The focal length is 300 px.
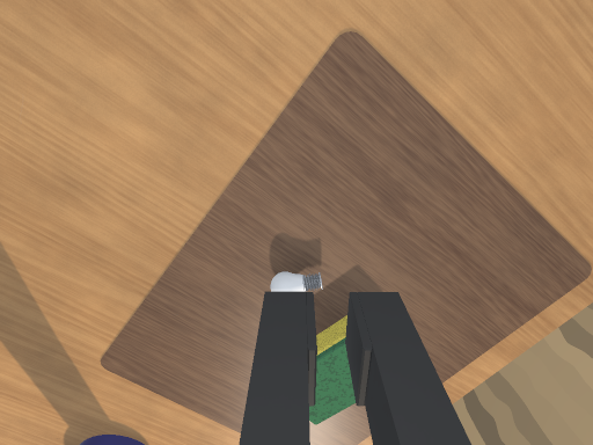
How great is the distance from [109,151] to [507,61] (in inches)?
10.41

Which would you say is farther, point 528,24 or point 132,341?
point 132,341

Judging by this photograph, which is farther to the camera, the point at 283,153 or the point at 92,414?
the point at 92,414

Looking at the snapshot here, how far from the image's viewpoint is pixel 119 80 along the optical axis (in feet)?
0.624

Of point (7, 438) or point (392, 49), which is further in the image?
point (7, 438)

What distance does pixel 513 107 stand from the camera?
0.652ft

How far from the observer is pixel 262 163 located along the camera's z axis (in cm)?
21.1

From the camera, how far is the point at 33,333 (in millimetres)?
270

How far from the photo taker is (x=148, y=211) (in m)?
0.225

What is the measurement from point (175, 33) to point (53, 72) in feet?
0.266

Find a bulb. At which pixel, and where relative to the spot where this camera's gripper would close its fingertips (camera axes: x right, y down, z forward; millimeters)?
(295,282), offset (-11, 14, 131)

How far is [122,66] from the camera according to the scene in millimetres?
187

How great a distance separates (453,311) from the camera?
0.865 ft

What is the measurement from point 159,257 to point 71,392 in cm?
19.0

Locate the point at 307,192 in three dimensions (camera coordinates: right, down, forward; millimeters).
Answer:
(8, -21, 220)

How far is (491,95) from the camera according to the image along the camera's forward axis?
0.643ft

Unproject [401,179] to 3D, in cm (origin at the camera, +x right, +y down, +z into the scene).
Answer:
(7.5, -3.1, 21.6)

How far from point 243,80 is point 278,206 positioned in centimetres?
8.7
